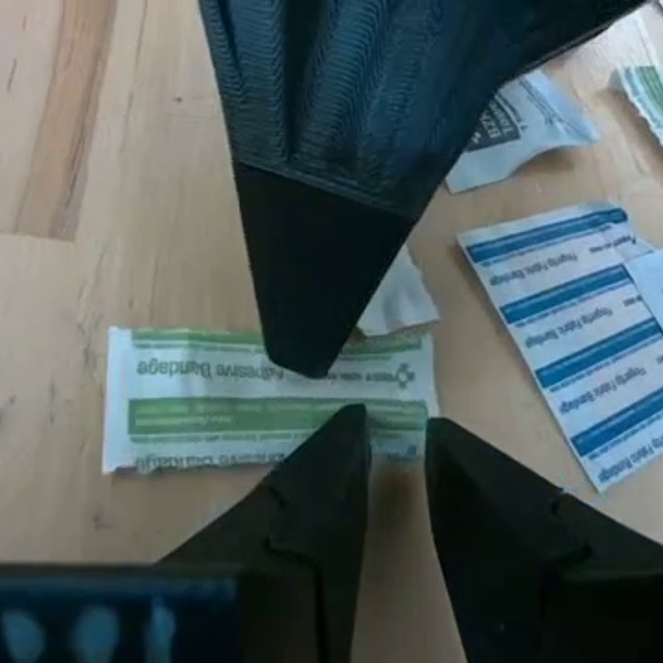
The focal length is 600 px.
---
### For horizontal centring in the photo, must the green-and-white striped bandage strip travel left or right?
right

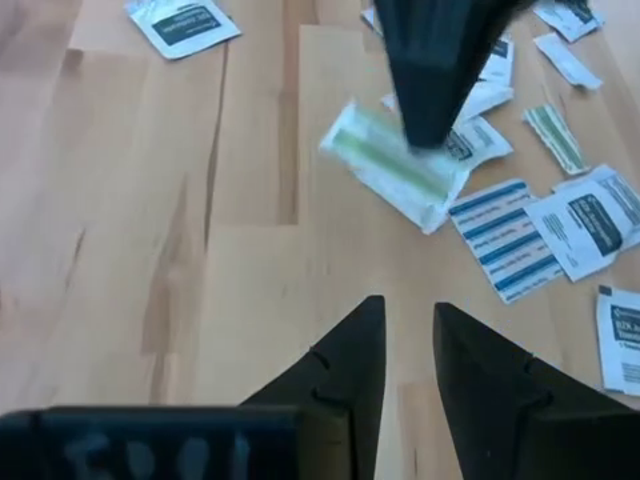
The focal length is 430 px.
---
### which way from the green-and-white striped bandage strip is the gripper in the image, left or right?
left

